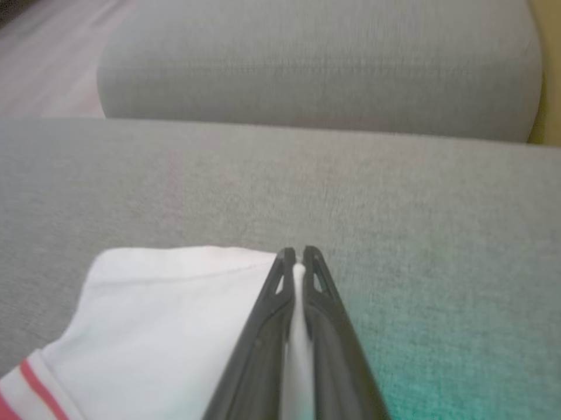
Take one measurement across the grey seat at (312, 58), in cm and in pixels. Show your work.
Actual size ≈ 50.7 cm
Endpoints: (107, 46), (541, 72)
Size in the image = √((541 - 107)² + (72 - 46)²) = 435 px
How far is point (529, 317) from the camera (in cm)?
10.0
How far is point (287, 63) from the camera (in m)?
0.306
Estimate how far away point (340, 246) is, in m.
0.133
